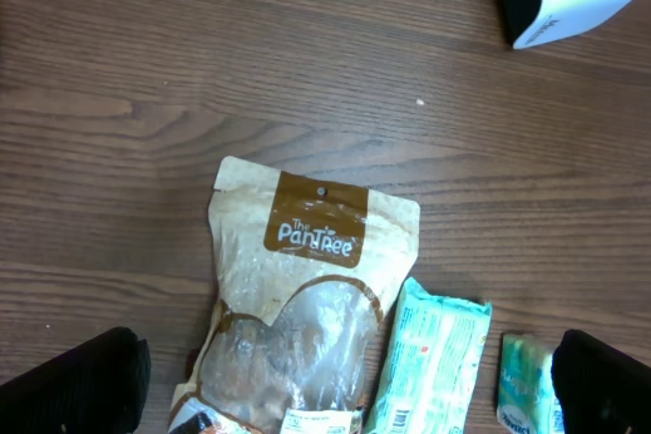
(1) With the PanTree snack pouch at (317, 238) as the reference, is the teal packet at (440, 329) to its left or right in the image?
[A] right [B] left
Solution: A
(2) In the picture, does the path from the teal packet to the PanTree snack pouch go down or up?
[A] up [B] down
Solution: A
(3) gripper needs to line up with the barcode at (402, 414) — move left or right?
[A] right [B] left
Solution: A
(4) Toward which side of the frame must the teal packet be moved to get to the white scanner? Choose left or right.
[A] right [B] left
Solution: A
